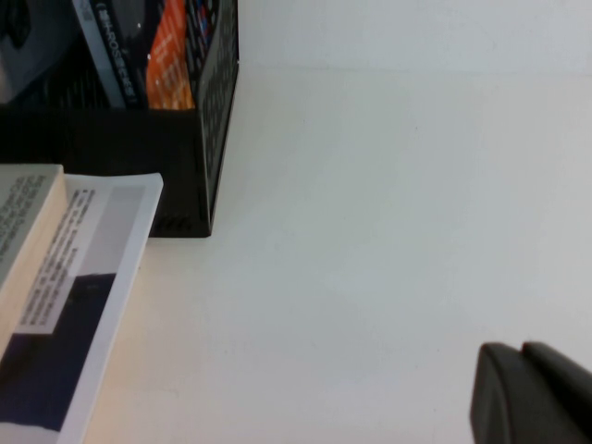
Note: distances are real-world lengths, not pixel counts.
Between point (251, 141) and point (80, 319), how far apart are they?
0.247 meters

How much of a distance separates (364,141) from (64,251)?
27.1cm

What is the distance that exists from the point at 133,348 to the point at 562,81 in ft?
1.641

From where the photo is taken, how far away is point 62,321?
0.824ft

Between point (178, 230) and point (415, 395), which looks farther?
point (178, 230)

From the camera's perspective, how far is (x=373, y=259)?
359 millimetres

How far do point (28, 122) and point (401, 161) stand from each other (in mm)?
271

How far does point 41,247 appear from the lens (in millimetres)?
278

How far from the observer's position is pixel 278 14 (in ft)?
1.785

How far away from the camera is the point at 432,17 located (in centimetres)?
54.7

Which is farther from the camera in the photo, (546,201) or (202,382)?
(546,201)

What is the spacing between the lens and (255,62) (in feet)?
1.883

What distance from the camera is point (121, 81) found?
319mm

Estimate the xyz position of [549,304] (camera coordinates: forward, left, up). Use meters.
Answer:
(0.335, -0.151, -0.042)

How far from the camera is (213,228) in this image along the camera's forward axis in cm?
37.7

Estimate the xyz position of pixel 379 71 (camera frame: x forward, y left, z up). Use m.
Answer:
(0.578, -0.088, 0.167)

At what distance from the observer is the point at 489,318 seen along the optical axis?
32.5 cm

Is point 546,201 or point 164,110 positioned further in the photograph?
point 546,201

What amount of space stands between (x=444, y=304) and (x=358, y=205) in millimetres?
104

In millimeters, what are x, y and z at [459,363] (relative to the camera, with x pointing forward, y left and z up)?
(300, -88, -68)

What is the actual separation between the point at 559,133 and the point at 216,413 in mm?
389
